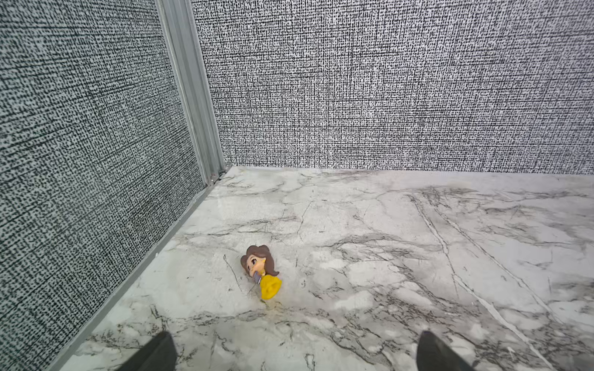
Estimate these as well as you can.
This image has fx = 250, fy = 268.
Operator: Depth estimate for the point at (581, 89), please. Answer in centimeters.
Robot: 41.1 cm
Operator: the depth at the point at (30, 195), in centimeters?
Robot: 23.9 cm
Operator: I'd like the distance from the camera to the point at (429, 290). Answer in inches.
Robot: 9.6 in
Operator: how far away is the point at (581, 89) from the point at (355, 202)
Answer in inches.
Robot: 15.6 in
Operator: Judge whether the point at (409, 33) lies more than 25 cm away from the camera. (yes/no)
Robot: yes
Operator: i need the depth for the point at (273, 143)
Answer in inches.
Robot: 20.8 in
